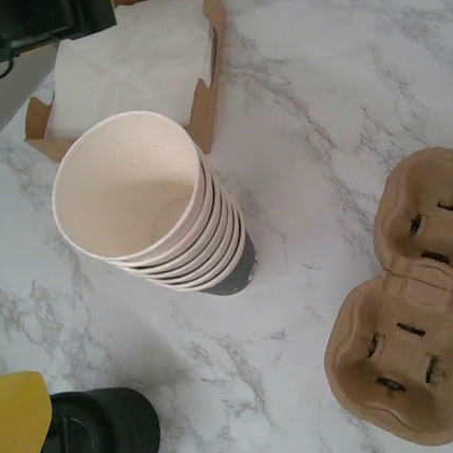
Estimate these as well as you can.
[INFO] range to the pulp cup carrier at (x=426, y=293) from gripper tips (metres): 0.246
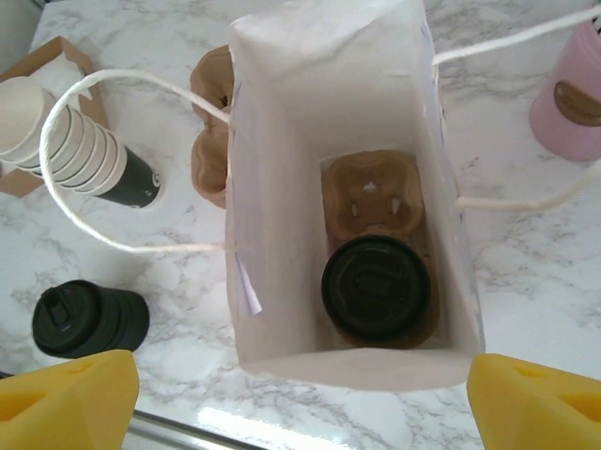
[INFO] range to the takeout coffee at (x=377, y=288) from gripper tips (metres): 0.208
